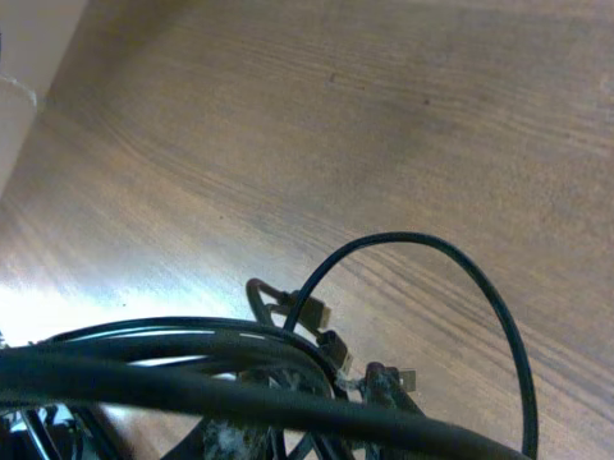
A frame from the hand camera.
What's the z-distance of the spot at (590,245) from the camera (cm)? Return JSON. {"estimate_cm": 28.6}
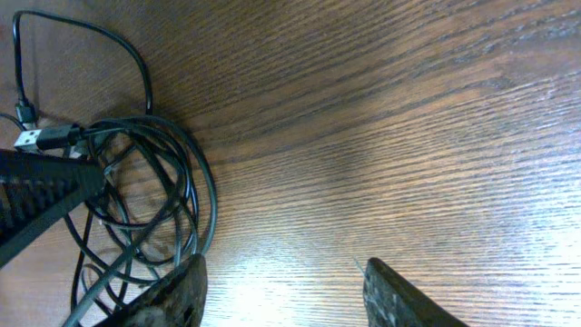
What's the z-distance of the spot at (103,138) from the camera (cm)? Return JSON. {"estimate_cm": 18.4}
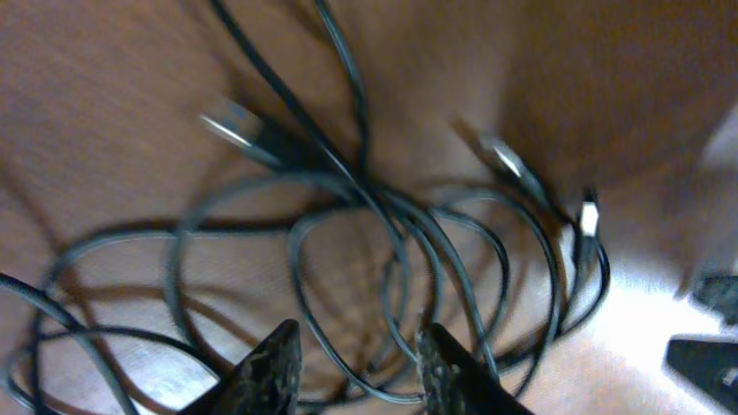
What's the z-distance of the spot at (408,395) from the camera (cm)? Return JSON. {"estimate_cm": 17.6}
